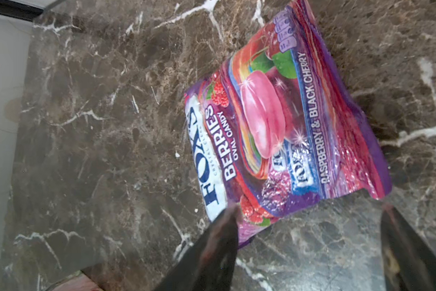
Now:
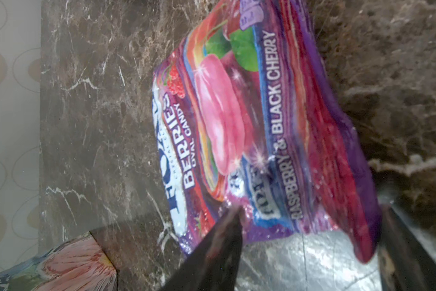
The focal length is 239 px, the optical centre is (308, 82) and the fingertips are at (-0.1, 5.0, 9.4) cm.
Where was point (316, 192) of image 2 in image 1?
[340, 158]
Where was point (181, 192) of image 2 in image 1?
[221, 185]
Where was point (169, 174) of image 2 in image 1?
[208, 173]
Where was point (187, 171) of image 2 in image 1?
[228, 165]
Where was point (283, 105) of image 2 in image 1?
[317, 98]
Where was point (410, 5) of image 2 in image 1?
[390, 35]
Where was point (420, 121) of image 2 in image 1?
[404, 108]
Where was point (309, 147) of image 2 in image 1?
[336, 124]
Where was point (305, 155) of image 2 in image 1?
[333, 130]
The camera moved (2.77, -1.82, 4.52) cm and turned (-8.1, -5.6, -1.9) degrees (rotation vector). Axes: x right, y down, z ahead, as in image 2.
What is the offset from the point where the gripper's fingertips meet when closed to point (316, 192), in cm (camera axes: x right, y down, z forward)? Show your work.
In image 1: (340, 158)
Lens distortion: small
Without the rotation = (340, 158) rotated by (8.1, 5.6, 1.9) degrees = (361, 124)
Shift in y = 124 - 192 = -68 px
Pixels from centre = 124 - 82 = 42 px
Depth = (focal length × move down - pixels from centre × move ahead) / shift = (239 × (-1.82) - 42 × 4.52) / (-68) = (-434.98 - 189.84) / (-68) = -624.82 / (-68) = 9.2 cm
Right of the camera ≈ 0.3 cm
Down from the camera ≈ 3.9 cm
From the fingertips = (right, down, depth) - fingertips = (0.3, 3.9, 9.2) - (-0.1, 5.0, 9.4) = (0.4, -1.1, -0.2) cm
Is that point where the fingertips would close? maybe
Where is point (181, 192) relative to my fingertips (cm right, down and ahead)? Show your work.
In image 1: (221, 185)
Lens distortion: small
Without the rotation = (221, 185) rotated by (8.1, 5.6, 1.9) degrees = (247, 142)
Shift in x = 247 - 181 = 66 px
Pixels from centre = 247 - 308 = -61 px
Depth = (focal length × move right - pixels from centre × move ahead) / shift = (239 × 2.77 - (-61) × 4.52) / 66 = (662.03 - (-275.72)) / 66 = 937.75 / 66 = 14.2 cm
Right of the camera ≈ -7.6 cm
Down from the camera ≈ 6.1 cm
From the fingertips = (right, down, depth) - fingertips = (-7.6, 6.1, 14.2) - (-0.1, 5.0, 9.4) = (-7.5, 1.1, 4.8) cm
Is that point where the fingertips would close? no
